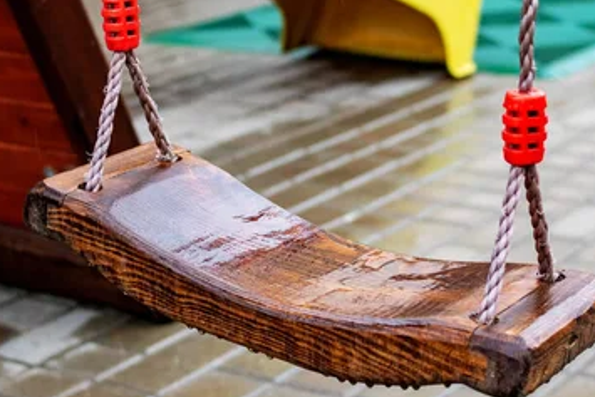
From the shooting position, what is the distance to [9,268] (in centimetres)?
397

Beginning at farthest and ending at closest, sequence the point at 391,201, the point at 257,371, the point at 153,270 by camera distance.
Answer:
1. the point at 391,201
2. the point at 257,371
3. the point at 153,270

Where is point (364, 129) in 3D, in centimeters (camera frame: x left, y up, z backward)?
(-29, 30, -566)

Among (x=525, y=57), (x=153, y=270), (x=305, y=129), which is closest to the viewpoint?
(x=525, y=57)

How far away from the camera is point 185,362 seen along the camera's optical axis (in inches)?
136

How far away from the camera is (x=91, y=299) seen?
3842 millimetres

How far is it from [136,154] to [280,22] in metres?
6.24

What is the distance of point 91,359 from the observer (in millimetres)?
3488

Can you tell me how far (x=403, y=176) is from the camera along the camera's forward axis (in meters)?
4.96

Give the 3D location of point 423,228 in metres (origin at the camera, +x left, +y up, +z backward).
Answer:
(-0.42, -0.10, -4.35)

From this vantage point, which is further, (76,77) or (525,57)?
(76,77)

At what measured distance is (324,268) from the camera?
6.18 ft

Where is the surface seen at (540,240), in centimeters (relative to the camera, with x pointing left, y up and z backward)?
(-30, -5, -161)

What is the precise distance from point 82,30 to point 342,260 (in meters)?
1.66

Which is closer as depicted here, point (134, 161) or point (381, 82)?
point (134, 161)

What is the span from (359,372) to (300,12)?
18.3 ft

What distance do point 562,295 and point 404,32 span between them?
17.6ft

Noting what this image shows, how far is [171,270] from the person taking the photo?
183cm

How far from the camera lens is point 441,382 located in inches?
63.1

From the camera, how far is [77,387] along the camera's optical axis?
3323mm

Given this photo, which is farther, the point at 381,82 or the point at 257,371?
the point at 381,82

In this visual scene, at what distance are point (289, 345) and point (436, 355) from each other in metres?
0.24

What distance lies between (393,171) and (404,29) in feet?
6.63
